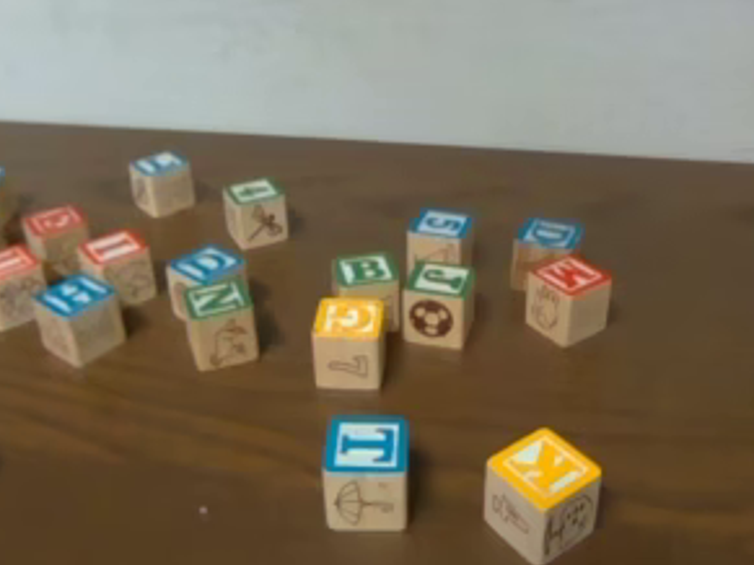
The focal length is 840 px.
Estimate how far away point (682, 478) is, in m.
0.333
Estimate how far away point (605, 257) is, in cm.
47.9
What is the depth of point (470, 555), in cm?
30.3
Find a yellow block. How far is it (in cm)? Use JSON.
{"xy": [542, 465], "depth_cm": 29.9}
